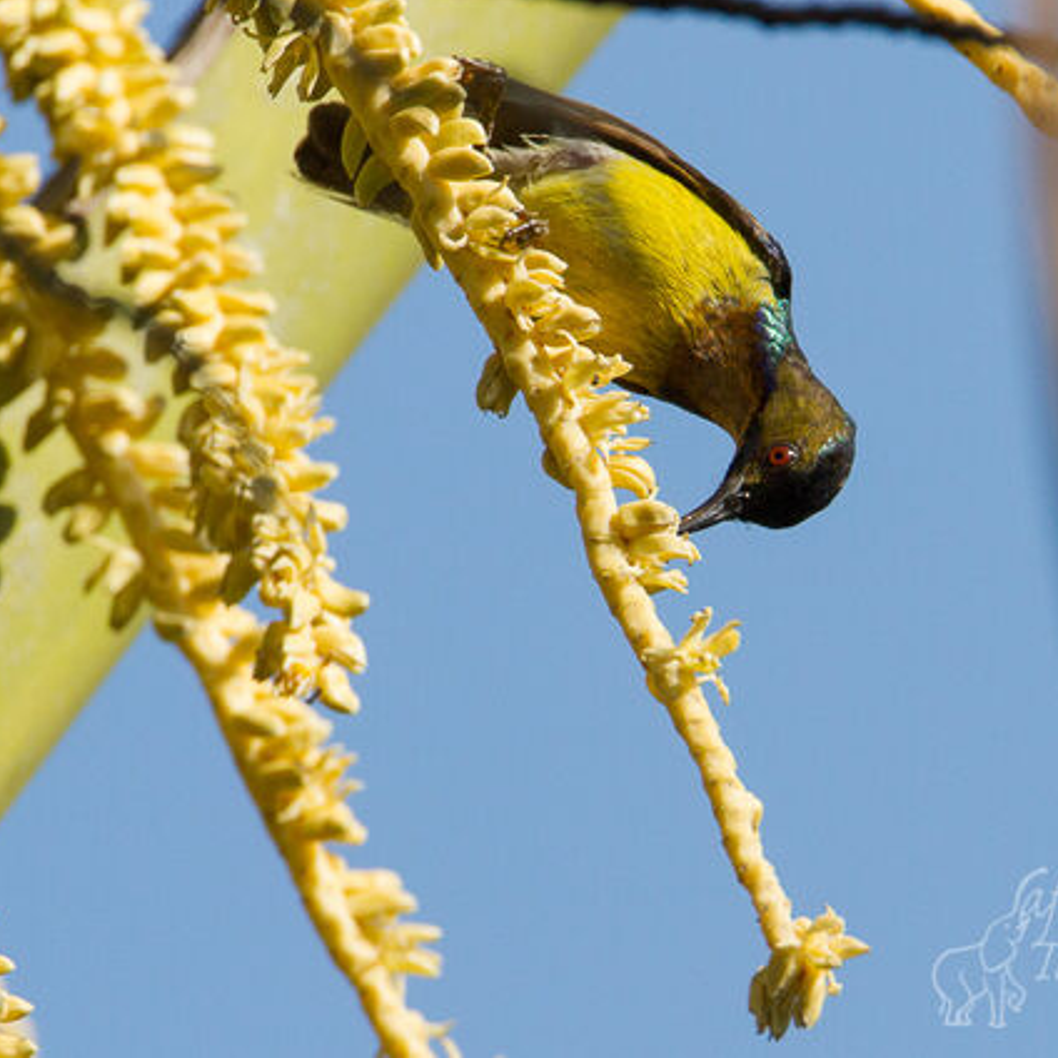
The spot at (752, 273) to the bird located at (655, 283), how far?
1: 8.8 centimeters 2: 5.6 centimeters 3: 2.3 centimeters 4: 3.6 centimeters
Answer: 3
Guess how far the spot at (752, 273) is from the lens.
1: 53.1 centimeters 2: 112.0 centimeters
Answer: 1
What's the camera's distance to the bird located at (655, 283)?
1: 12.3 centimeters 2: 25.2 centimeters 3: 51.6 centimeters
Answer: 3
